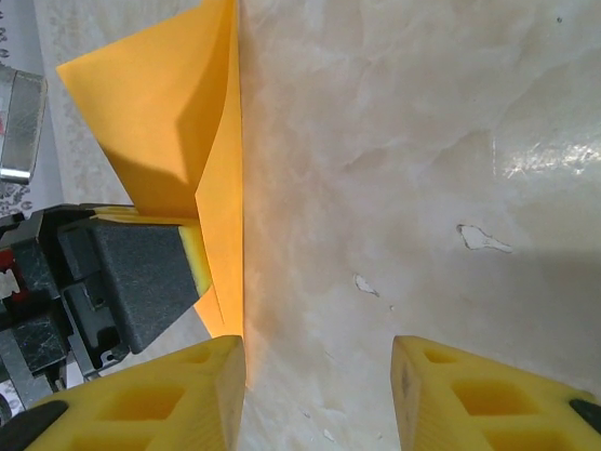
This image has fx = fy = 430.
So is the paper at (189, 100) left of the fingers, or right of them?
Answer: left
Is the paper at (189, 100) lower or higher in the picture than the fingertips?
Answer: Higher.
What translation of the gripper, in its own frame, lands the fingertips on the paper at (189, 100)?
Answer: 60 millimetres to the left, 26 millimetres up and 132 millimetres forward.
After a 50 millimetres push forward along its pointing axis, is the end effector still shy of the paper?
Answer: Yes.
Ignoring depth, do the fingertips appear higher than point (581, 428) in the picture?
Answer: Yes.
